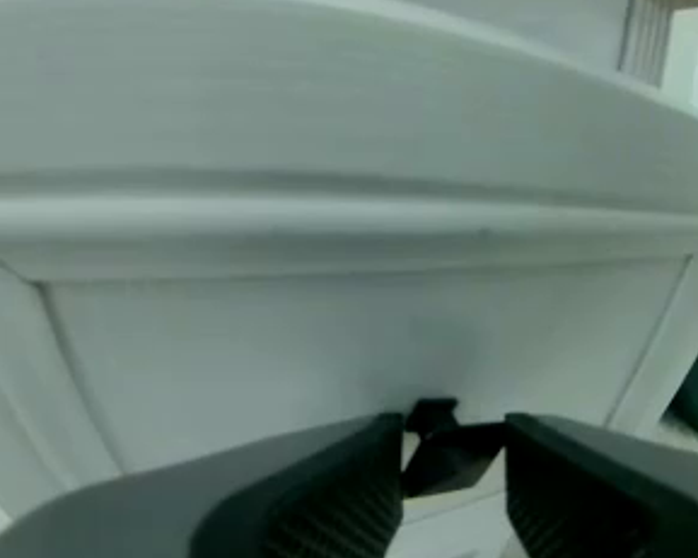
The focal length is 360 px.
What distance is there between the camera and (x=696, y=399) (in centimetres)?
57.3

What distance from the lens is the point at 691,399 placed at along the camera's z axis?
58.5cm

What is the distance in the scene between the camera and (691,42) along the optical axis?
1.931 ft

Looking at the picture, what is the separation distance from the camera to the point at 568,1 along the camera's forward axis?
0.139m

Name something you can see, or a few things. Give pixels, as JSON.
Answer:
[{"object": "small black handle", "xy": [431, 438]}]

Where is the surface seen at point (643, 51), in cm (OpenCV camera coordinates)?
(18.0, -14.7, 15.5)

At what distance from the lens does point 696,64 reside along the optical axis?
0.596 meters

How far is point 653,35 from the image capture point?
0.490 ft

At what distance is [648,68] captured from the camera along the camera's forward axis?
16.1 cm

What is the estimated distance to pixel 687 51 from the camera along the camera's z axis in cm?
61.2
